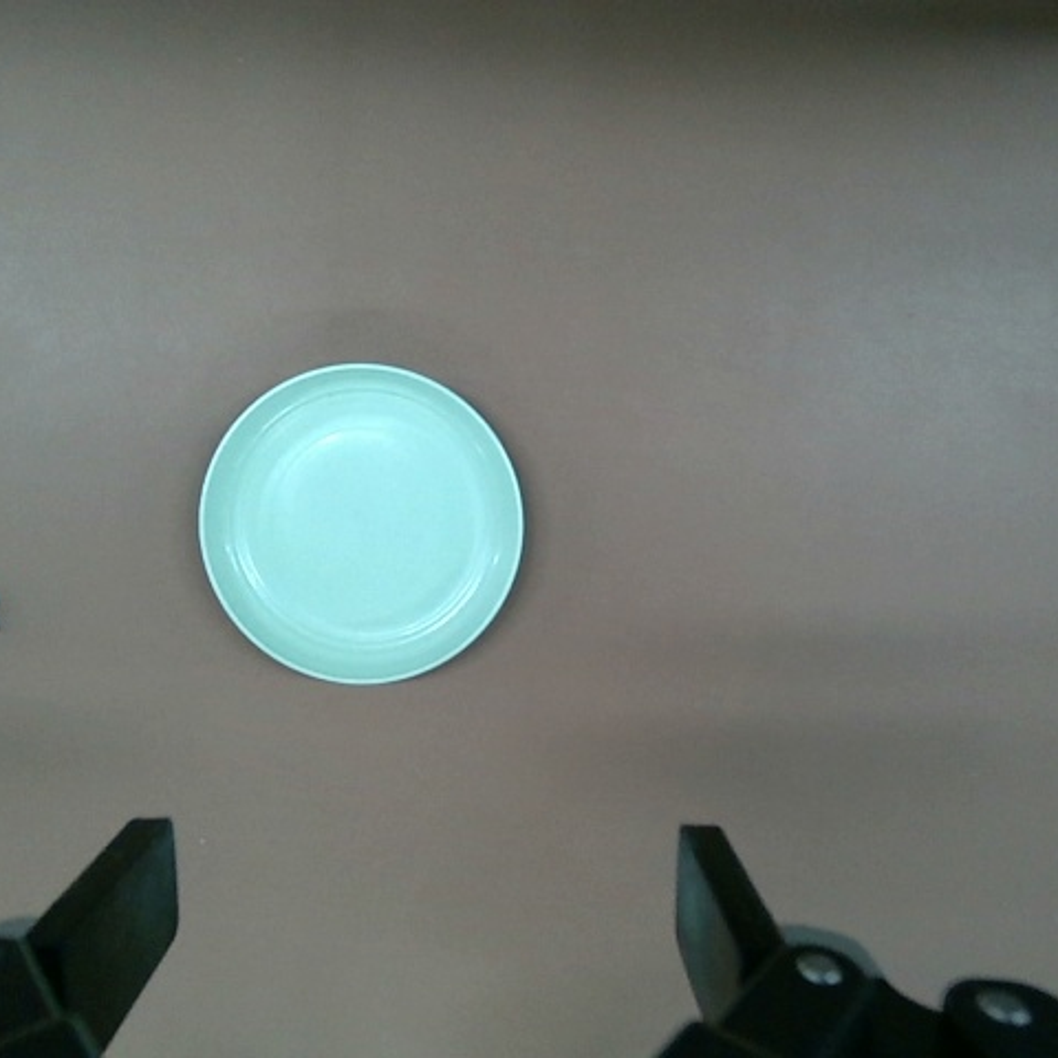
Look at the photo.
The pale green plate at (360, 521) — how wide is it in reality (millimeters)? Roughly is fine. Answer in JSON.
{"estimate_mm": 202}
